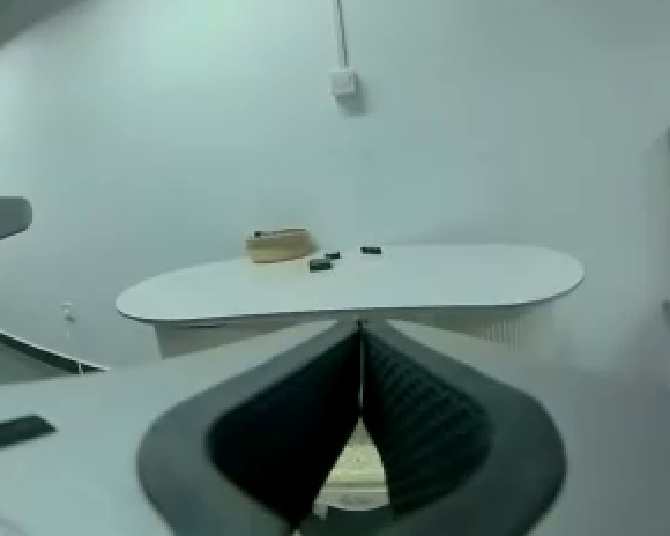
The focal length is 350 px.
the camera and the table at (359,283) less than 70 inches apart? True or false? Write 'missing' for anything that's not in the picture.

True.

